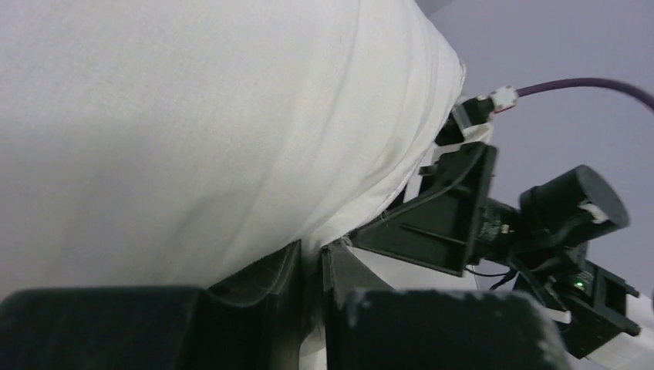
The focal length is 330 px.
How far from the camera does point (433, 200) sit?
242mm

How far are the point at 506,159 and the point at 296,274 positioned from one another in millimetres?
718

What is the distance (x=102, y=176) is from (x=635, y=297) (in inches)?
15.98

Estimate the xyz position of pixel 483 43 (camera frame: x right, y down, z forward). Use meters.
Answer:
(0.330, -0.305, 0.691)

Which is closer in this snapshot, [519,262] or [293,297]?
[293,297]

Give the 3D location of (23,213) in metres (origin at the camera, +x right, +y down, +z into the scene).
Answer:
(-0.083, 0.007, 0.090)

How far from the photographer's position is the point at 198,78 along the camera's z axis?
0.100 metres

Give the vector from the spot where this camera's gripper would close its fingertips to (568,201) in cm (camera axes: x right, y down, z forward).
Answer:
(19.3, -0.7, 10.5)

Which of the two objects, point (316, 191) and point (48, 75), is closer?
point (48, 75)

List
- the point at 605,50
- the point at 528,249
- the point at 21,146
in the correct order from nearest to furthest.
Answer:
the point at 21,146 < the point at 528,249 < the point at 605,50

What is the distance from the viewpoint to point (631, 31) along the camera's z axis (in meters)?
0.538

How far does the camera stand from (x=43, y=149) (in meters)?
0.089

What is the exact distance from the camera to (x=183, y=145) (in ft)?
0.326

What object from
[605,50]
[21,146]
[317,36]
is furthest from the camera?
[605,50]

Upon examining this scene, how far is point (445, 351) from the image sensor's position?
2.9cm

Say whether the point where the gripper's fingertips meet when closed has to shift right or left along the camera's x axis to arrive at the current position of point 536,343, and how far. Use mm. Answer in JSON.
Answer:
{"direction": "right", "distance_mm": 24}

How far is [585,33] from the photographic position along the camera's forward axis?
1.891ft

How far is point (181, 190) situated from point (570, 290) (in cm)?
32.5

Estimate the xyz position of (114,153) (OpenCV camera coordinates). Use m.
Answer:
(-0.061, -0.010, 0.095)

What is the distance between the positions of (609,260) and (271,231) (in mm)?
730

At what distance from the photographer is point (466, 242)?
239 mm

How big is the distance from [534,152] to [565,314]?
0.470m

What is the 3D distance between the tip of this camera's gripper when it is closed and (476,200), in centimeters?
14.7

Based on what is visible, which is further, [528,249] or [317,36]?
[528,249]

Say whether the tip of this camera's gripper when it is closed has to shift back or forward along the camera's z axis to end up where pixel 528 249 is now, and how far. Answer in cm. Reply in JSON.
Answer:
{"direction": "forward", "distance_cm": 13.4}

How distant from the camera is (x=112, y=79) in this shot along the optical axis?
0.093 metres

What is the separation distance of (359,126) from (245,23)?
5.3cm
